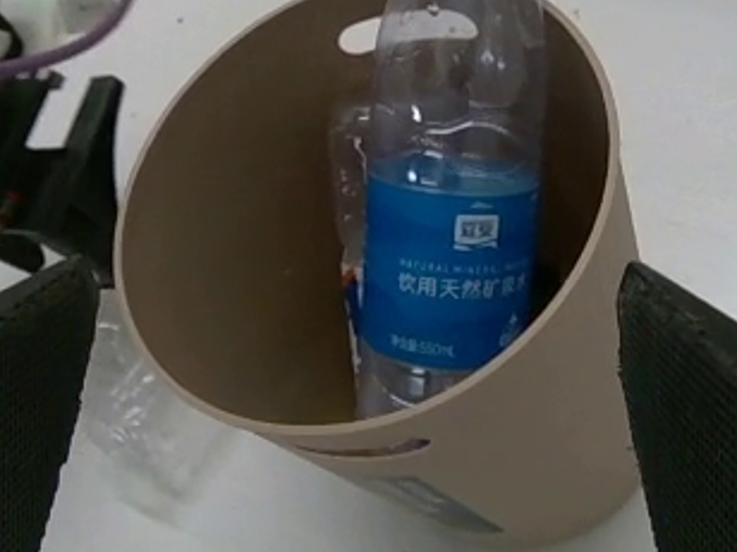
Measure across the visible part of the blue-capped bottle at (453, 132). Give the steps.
True size ~ 5.9 cm
Edges: (373, 128), (540, 138)
Apparent size = sqrt((540 - 373)**2 + (138 - 128)**2) = 167 px
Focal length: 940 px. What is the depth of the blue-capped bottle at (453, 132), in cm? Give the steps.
Distance from the camera = focal length * true size / apparent size = 940 * 5.9 / 167 = 33.2 cm
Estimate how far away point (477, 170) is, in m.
0.321
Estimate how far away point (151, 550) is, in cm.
55.5
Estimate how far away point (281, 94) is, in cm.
41.4
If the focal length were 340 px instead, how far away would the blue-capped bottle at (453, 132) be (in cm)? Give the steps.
Distance from the camera = focal length * true size / apparent size = 340 * 5.9 / 167 = 12.0 cm
